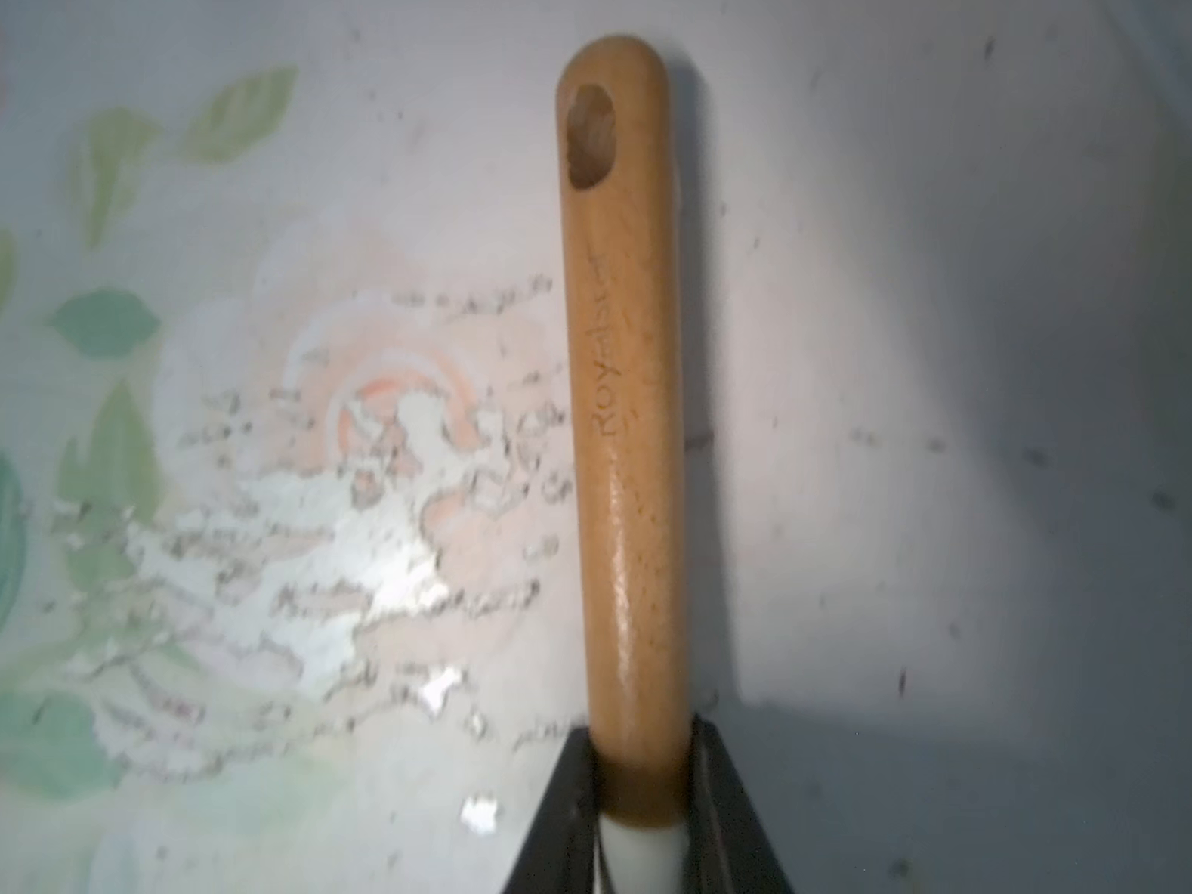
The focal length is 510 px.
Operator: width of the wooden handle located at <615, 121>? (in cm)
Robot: 1.8 centimetres
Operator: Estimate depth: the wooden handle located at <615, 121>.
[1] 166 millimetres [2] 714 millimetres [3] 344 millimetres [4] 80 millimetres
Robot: 4
